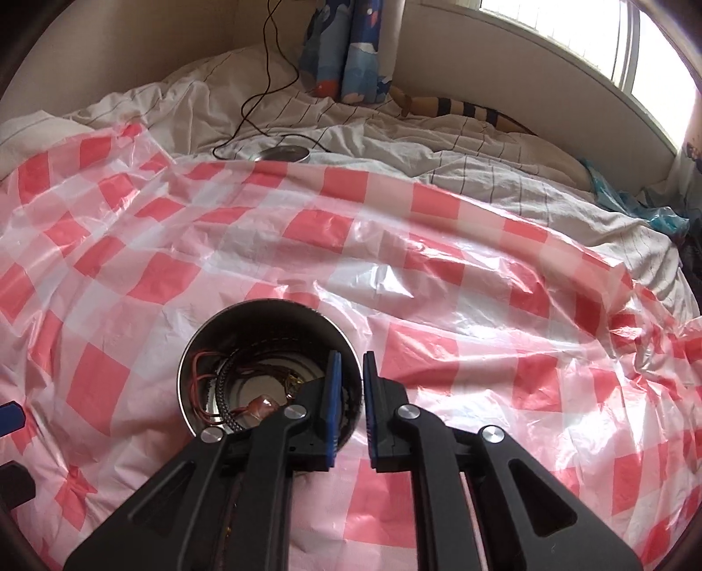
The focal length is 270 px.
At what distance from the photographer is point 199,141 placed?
1.399ft

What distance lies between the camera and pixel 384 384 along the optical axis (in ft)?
0.317

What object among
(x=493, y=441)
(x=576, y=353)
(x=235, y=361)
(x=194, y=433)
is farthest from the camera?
(x=576, y=353)

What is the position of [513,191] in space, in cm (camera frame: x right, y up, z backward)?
(28.2, 18.1, -38.7)

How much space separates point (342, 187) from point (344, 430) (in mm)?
280

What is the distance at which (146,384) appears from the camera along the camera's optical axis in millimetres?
135

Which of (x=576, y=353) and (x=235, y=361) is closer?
(x=235, y=361)

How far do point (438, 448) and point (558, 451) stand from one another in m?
0.170

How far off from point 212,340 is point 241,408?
4.4cm

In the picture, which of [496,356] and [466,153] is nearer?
[496,356]

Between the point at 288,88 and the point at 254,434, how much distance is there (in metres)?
0.686

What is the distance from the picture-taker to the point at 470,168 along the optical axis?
16.64 inches

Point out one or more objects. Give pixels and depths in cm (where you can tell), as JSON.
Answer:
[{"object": "black braided bracelet", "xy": [220, 391]}, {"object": "small round metal disc", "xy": [283, 154], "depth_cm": 38.6}, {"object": "rumpled white striped bedding", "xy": [395, 145], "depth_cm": 45.6}]

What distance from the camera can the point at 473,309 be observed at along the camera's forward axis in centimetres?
22.4

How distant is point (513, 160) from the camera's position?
48.3 centimetres

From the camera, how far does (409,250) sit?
0.243 metres

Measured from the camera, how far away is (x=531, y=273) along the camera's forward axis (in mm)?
250

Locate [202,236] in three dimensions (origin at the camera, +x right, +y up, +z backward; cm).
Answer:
(-14.4, 5.6, -22.9)
